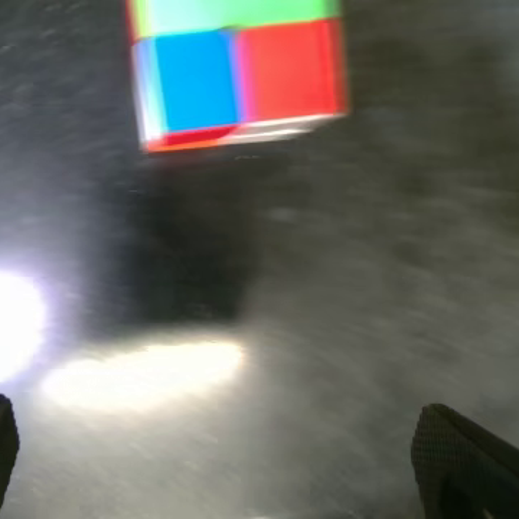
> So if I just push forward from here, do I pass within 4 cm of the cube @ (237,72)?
nope
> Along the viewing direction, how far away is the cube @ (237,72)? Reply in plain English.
Close to 11.8 cm.
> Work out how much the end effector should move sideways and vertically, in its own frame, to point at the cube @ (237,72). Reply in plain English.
Move the gripper 0.4 cm right and 6.0 cm up.
